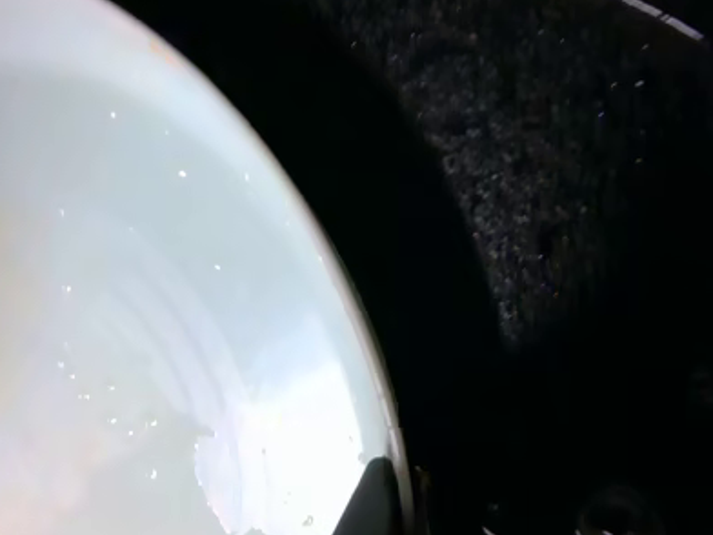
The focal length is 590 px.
Which is further off, the spot at [331, 359] or the mint plate seen at [55, 326]? Reply in plain English.
Answer:
The mint plate seen at [55, 326].
Which is further off, the spot at [88, 415] or the spot at [288, 272]? Reply in plain English.
Answer:
The spot at [88, 415].
Which is further off, the spot at [53, 495] or the spot at [184, 426]? Reply in plain English.
Answer:
The spot at [53, 495].
the depth at the spot at [190, 121] in centimeters? No need to be exact. Reply in plain English.
Answer:
10 centimetres from the camera.
Estimate the distance between the camera and the spot at [113, 155]. In centimeters, please. No need to be exact. Reply in plain English.
Answer:
I'd say 11 centimetres.
